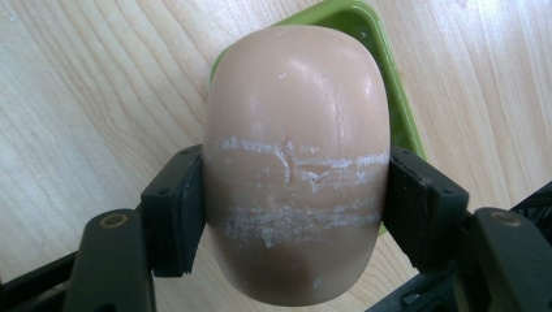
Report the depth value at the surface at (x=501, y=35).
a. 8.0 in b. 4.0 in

a

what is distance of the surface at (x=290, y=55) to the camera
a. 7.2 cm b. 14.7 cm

a

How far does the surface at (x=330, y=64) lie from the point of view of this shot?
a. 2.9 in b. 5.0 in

a

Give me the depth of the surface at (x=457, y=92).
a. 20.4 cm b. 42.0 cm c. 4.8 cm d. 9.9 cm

a

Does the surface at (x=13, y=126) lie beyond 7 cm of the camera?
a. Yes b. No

a

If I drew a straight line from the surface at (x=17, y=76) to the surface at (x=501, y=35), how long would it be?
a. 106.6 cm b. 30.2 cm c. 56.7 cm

b

